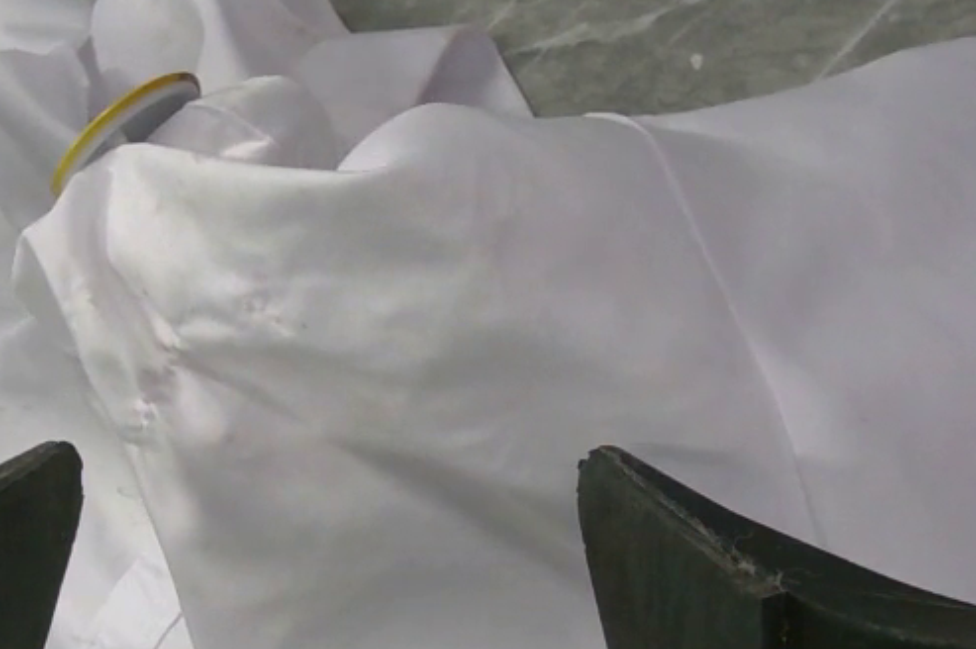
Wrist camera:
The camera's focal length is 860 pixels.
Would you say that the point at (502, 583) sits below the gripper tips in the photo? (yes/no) yes
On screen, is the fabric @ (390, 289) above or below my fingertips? above
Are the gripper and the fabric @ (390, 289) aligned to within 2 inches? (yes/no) yes
